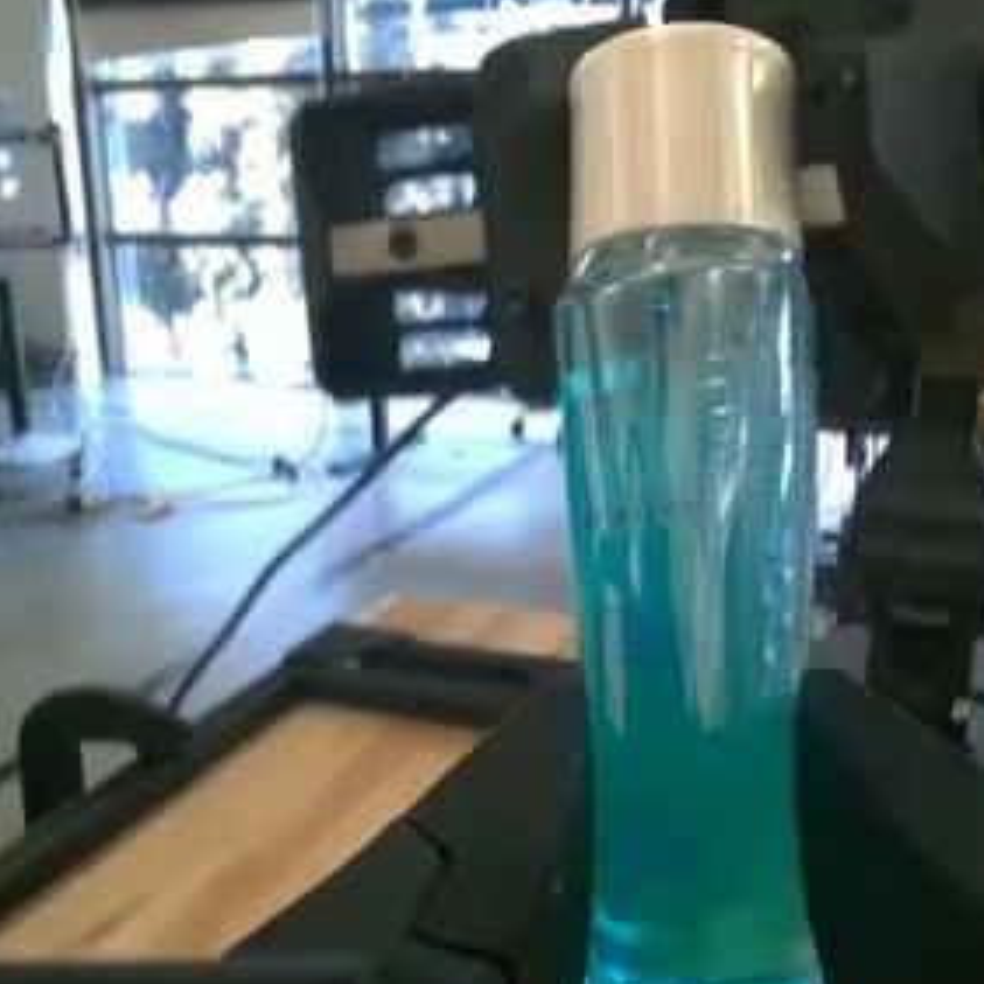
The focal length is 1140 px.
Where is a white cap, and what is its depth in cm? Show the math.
Position in the image: (681, 89)
Opposite edges: (571, 142), (791, 132)
Size in pixels = √((791 - 571)² + (142 - 132)²) = 220 px
True size ≈ 2.1 cm
Depth = focal length · true size / size in pixels = 1140 · 2.1 / 220 = 10.9 cm
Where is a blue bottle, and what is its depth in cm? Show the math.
Position in the image: (681, 323)
Opposite edges: (571, 542), (815, 531)
Size in pixels = √((815 - 571)² + (542 - 531)²) = 244 px
True size ≈ 2.3 cm
Depth = focal length · true size / size in pixels = 1140 · 2.3 / 244 = 10.7 cm
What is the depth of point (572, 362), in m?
0.107
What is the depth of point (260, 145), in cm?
474.9
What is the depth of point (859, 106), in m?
0.107
